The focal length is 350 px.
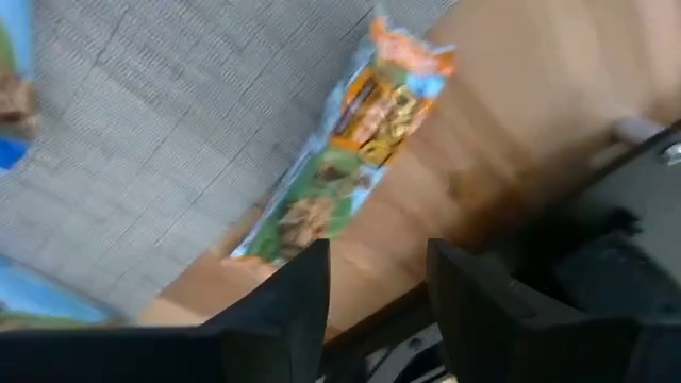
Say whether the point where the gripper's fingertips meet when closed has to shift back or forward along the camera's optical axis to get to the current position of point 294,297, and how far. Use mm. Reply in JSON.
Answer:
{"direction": "back", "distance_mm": 41}

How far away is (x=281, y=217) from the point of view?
0.157 m

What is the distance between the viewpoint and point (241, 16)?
118mm

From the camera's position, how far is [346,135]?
13.1cm

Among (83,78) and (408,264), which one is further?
(408,264)

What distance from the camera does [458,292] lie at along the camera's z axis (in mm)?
80

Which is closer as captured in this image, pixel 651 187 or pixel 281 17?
pixel 281 17

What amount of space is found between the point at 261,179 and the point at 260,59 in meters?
0.052

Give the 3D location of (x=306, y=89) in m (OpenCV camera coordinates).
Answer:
(-0.016, -0.040, 0.135)

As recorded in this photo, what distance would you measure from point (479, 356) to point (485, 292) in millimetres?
15

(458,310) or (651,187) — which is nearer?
(458,310)

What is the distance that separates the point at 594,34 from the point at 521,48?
0.099 ft

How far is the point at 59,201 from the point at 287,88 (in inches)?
4.41

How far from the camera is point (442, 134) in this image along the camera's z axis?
0.507ft

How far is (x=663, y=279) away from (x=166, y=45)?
0.215 m

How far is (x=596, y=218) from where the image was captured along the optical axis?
0.158m

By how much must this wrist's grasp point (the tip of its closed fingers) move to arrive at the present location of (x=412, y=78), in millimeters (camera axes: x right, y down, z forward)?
(12, -59, 13)

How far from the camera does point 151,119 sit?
0.134 m

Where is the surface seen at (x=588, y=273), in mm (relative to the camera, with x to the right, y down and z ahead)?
(100, 34, 142)

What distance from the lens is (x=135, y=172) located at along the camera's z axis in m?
0.145

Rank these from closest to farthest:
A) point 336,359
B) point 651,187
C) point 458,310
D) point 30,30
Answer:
1. point 458,310
2. point 30,30
3. point 651,187
4. point 336,359

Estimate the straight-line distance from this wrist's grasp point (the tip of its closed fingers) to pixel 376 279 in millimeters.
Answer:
100

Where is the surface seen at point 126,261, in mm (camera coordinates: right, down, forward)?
(-111, 34, 171)

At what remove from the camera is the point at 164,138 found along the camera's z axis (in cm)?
13.9

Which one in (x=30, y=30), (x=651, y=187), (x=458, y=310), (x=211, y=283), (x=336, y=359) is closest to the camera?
(x=458, y=310)

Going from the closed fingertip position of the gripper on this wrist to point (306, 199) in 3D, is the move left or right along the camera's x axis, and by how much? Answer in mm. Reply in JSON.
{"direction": "left", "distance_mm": 28}

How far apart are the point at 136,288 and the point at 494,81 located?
8.02 inches
